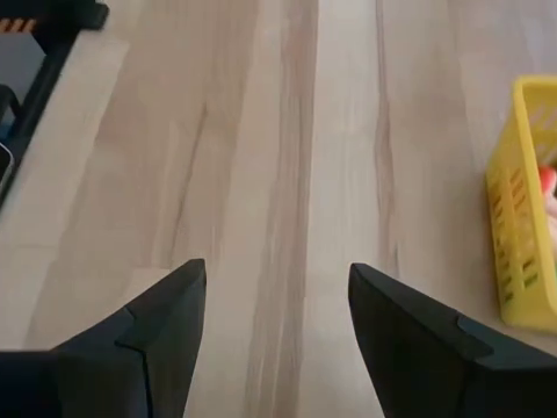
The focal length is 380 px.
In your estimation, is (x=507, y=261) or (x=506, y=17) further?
(x=506, y=17)

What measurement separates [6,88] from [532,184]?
11.44 inches

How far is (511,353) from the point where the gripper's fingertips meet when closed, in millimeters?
59

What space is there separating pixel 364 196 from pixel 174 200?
0.356ft

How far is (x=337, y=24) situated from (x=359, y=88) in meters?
0.063

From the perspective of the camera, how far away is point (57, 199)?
0.216 m

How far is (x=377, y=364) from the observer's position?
0.090 meters

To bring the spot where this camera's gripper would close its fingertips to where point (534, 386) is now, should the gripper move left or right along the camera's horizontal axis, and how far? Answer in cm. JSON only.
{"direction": "right", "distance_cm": 3.2}

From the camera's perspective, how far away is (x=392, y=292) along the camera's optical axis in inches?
3.45

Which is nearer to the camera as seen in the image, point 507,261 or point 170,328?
point 170,328

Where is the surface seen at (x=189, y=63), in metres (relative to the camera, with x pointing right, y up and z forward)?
(-0.064, 0.104, 0.265)

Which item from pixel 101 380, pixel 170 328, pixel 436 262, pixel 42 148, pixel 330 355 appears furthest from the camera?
pixel 42 148

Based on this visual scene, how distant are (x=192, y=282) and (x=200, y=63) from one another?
220 millimetres

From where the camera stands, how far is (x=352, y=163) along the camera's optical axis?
0.227 m

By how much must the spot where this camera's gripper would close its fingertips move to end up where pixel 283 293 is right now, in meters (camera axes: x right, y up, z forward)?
(0.001, -0.023, 0.082)

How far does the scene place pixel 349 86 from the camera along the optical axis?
25.4 centimetres

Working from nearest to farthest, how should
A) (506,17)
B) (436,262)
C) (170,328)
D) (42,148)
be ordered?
(170,328) < (436,262) < (42,148) < (506,17)

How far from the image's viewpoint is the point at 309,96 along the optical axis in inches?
9.84

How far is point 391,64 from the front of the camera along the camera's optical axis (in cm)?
26.3

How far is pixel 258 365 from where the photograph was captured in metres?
0.176

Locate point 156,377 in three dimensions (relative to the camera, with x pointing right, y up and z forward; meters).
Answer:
(-0.021, -0.028, 0.061)

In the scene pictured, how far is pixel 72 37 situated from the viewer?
0.917 ft

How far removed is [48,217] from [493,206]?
246 millimetres

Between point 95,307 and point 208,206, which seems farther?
point 208,206

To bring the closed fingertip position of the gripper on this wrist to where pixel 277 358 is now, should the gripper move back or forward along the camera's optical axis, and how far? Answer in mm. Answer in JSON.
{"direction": "forward", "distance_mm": 68}

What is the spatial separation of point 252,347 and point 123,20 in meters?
0.265

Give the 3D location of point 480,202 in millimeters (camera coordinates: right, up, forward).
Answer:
(110, 3, 215)
